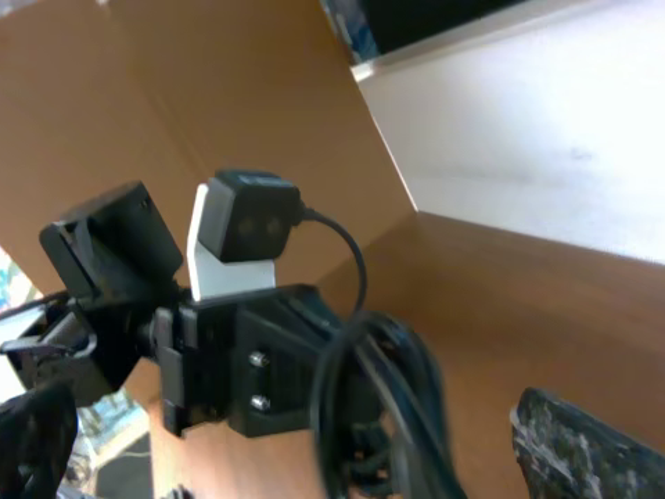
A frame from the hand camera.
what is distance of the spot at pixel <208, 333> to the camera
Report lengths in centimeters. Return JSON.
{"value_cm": 20.9}
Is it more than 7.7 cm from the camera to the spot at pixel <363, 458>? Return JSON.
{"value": true}
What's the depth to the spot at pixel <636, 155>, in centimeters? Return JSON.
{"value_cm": 59.9}
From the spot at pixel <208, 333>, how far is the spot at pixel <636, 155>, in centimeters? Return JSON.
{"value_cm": 61.3}
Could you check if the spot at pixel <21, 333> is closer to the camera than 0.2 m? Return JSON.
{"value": false}
